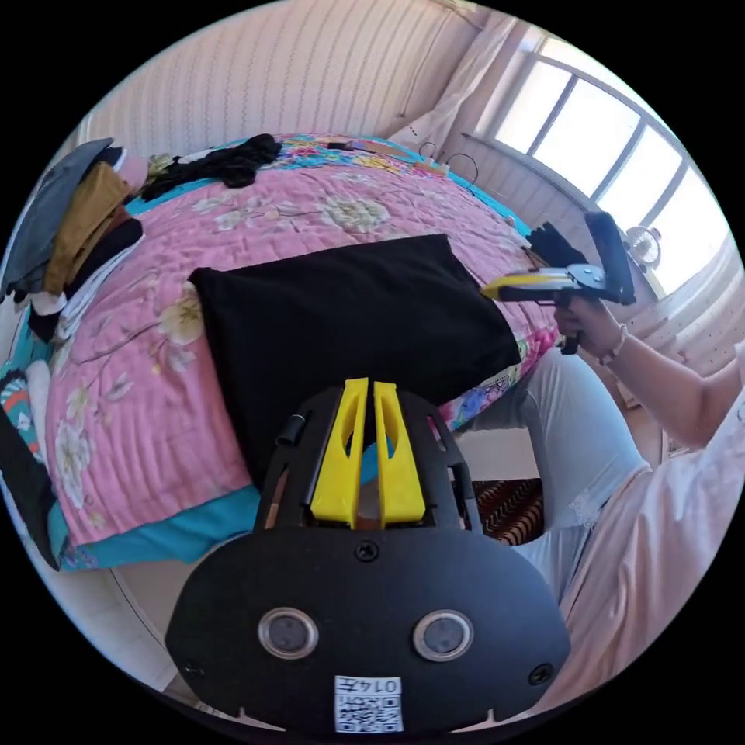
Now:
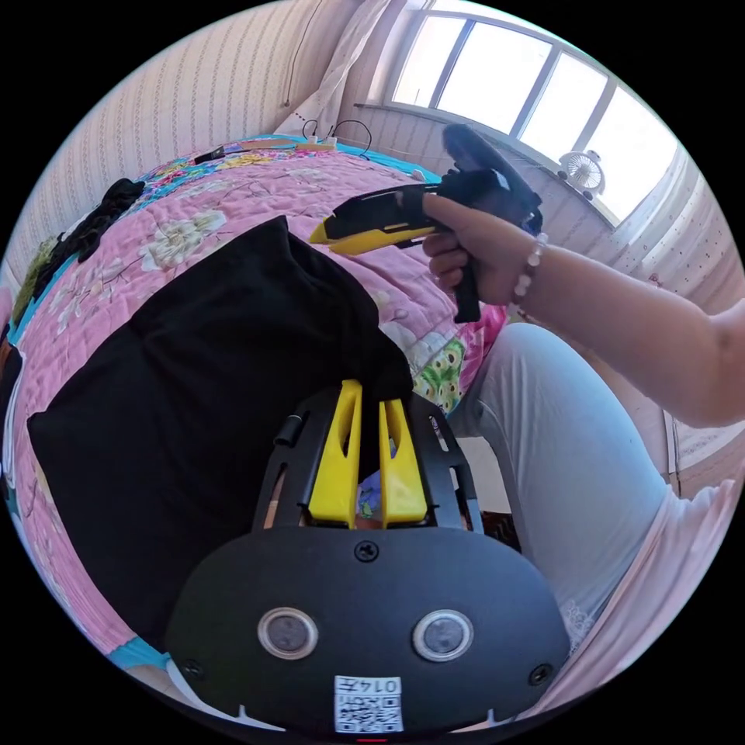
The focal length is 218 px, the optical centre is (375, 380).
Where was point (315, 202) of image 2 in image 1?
[450, 228]
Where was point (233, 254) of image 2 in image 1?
[415, 247]
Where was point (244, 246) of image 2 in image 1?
[421, 245]
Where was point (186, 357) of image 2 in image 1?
[401, 297]
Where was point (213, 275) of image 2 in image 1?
[406, 256]
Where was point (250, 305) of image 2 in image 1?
[437, 284]
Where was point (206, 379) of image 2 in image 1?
[417, 314]
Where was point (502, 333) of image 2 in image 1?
[557, 353]
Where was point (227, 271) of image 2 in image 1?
[415, 257]
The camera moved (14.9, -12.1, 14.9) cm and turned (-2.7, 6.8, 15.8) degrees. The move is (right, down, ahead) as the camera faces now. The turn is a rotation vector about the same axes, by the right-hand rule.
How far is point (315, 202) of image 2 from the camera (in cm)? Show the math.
Match in image 1: (450, 228)
Lens distortion: too large to triangulate
Depth ≈ 34.7 cm
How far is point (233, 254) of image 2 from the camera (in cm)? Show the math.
Match in image 1: (415, 247)
Lens distortion: too large to triangulate
Depth ≈ 22.9 cm
